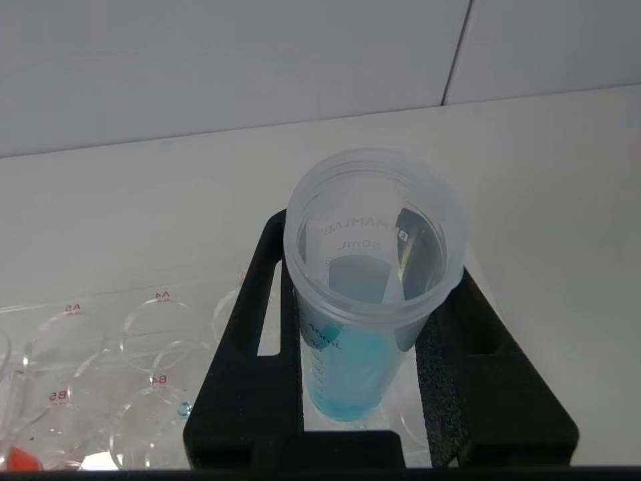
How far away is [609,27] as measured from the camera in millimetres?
330

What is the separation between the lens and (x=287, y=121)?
0.349m

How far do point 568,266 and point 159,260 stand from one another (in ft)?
0.869

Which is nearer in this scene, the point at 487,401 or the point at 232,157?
the point at 487,401

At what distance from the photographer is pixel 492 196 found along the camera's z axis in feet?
1.018

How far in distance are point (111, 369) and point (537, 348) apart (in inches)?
9.50

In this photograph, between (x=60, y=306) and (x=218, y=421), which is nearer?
(x=218, y=421)

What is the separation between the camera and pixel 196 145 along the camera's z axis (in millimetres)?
336

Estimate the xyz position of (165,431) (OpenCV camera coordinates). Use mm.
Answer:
(-79, 97, 219)

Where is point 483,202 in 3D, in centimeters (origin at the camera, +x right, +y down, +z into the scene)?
(11.6, -2.7, 30.7)

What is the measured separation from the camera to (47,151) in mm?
331

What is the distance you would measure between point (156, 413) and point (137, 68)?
0.220 m

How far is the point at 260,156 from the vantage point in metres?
0.330

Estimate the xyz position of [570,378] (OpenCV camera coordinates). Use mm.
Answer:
(139, 76, 239)

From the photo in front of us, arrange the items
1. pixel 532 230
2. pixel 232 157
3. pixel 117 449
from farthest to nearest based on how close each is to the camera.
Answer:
pixel 232 157 → pixel 532 230 → pixel 117 449

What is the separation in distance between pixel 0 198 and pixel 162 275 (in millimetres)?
146

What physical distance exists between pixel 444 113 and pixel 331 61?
0.109m

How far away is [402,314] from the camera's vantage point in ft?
0.271

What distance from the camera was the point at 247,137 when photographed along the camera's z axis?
34.1cm

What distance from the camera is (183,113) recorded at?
325 mm

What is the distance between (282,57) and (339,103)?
0.208ft

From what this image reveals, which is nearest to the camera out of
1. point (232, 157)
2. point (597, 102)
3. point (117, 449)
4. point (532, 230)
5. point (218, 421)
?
point (218, 421)

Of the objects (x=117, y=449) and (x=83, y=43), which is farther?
(x=83, y=43)
